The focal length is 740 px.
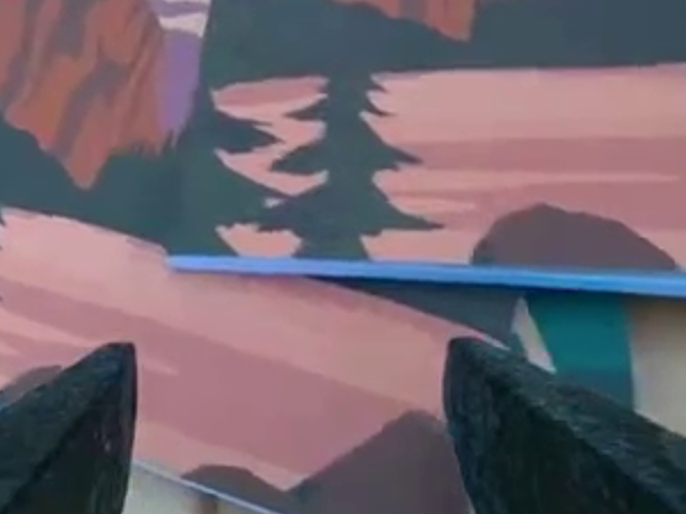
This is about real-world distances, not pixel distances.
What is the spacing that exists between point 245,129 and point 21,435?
0.110 metres

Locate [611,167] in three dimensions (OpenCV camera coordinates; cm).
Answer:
(5.3, -1.8, 15.8)

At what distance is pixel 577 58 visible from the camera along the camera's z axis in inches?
6.68

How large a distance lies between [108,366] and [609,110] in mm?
120

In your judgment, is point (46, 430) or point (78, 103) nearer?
point (46, 430)

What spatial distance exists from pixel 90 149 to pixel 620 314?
0.123 metres

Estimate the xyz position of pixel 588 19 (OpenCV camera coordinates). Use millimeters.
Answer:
(54, -53, 174)

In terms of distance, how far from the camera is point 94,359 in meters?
0.091

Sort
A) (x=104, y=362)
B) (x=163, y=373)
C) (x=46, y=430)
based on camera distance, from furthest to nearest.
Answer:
(x=163, y=373) → (x=104, y=362) → (x=46, y=430)

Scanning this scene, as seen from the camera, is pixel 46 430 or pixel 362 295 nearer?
pixel 46 430

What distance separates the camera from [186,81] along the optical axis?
7.11 inches

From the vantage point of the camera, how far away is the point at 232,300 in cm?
15.7

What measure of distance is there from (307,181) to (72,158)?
0.060 metres

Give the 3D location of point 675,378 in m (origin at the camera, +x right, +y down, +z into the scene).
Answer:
(0.064, 0.024, 0.156)

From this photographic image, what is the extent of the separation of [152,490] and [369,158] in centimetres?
8.5

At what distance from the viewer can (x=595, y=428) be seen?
0.079m

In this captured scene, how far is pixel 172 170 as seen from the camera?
6.73 inches

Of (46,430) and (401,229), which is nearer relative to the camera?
(46,430)

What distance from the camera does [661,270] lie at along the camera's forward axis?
0.486 feet

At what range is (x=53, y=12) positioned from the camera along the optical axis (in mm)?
193

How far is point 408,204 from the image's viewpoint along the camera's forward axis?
0.518ft

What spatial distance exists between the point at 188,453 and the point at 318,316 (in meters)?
0.038

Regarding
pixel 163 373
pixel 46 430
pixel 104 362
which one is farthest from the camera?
pixel 163 373
